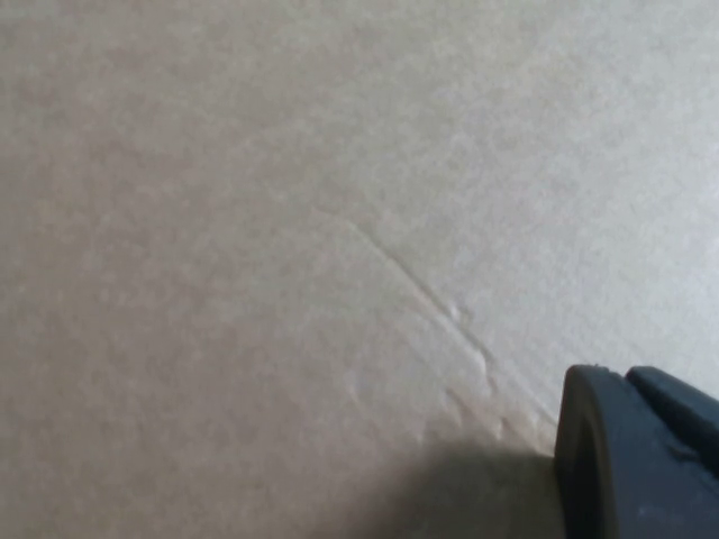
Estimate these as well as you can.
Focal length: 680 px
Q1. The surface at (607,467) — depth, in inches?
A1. It's roughly 3.2 in from the lens.

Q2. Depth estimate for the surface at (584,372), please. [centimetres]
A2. The camera is 11.2 cm from the surface at (584,372).

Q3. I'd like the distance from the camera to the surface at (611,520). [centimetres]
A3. The depth is 7.1 cm.

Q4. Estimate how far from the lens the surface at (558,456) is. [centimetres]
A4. The camera is 11.8 cm from the surface at (558,456).

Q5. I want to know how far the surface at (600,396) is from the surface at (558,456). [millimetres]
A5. 21 mm or so.

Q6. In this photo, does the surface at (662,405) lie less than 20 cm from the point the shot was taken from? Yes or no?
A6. yes

